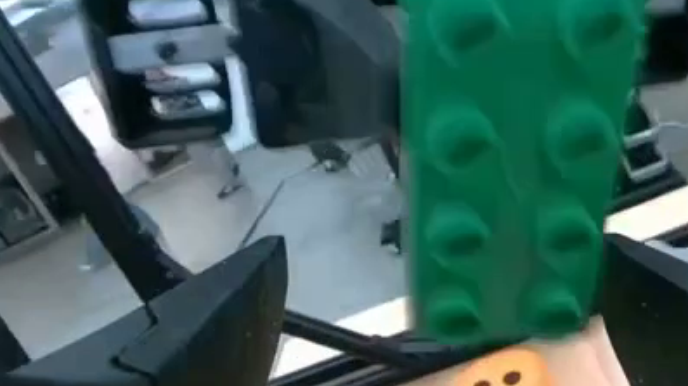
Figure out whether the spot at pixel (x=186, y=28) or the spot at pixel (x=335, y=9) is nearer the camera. The spot at pixel (x=335, y=9)
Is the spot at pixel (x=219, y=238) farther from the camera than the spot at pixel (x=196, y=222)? No
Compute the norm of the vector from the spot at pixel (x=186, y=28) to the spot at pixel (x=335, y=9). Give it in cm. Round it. 7 cm
